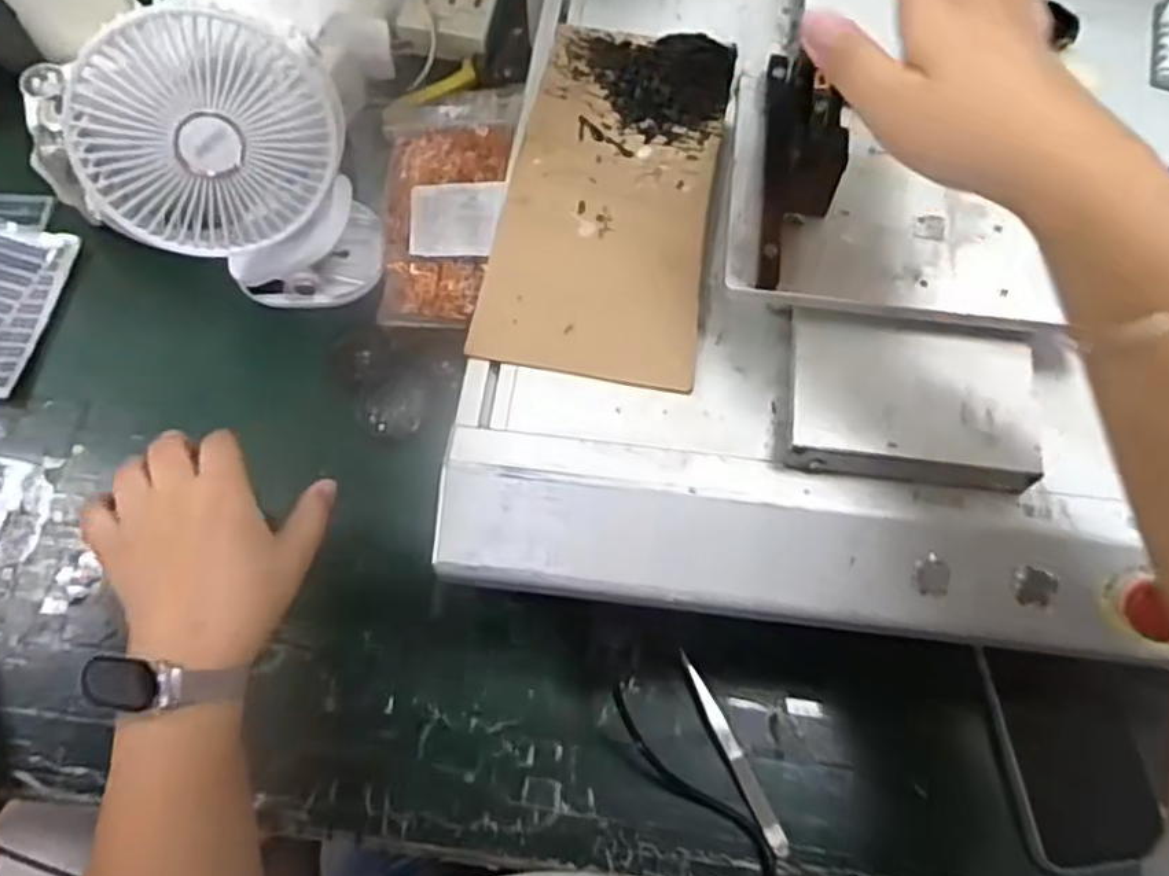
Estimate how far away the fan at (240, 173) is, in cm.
54.8
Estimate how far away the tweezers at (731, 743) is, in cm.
50.0
